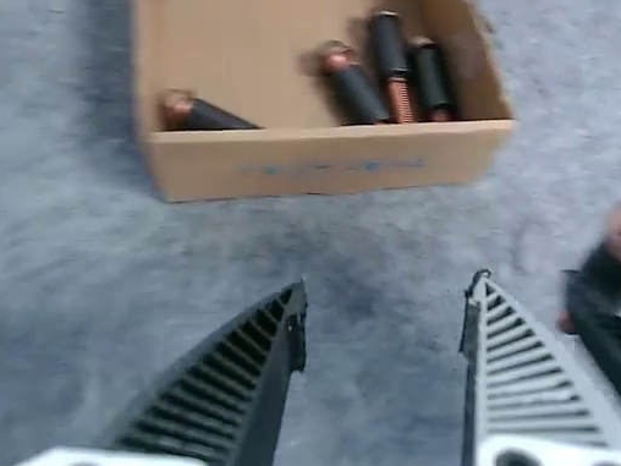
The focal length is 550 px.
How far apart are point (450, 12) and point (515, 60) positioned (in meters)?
0.059

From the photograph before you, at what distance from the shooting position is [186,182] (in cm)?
23.4

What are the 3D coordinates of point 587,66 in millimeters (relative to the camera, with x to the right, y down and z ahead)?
(162, -97, 313)

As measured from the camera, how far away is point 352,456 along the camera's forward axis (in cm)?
21.9

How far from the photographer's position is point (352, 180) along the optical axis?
25.1cm

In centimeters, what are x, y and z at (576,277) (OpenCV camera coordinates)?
(7.5, 1.2, 15.4)

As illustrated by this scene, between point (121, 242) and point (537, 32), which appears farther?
point (537, 32)

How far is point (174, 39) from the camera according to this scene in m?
0.289

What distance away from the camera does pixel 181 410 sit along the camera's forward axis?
0.091 metres

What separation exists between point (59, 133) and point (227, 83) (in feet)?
0.271

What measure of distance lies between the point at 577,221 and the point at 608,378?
0.152 m

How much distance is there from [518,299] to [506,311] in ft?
0.487

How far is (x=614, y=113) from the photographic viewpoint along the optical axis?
0.988 feet

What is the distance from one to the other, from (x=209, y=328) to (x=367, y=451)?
8.1 cm

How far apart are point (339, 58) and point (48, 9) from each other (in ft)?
0.512

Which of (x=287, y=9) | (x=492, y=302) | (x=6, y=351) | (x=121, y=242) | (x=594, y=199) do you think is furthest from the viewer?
(x=287, y=9)

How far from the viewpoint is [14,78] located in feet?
0.900

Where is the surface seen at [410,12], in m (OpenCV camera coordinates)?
(0.057, -0.127, 0.312)

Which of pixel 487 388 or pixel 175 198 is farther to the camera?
pixel 175 198

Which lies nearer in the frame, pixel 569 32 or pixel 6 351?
pixel 6 351

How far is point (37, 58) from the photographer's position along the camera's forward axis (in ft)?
0.922

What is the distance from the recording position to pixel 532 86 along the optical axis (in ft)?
0.992

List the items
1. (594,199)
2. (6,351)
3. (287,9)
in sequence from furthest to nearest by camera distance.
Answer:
(287,9) → (594,199) → (6,351)
